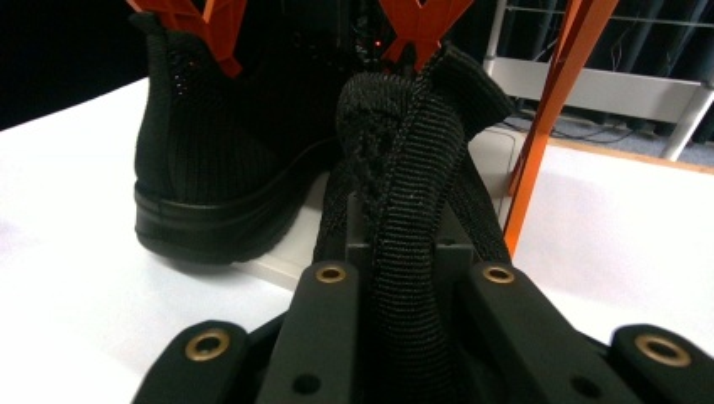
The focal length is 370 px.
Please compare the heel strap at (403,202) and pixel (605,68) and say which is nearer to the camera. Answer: heel strap at (403,202)
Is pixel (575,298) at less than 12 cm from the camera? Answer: No.
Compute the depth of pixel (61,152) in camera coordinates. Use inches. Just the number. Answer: 13.1
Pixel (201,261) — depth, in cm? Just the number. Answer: 19.7
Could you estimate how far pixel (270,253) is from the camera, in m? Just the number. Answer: 0.221
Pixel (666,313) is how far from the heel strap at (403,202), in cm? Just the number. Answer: 21.5
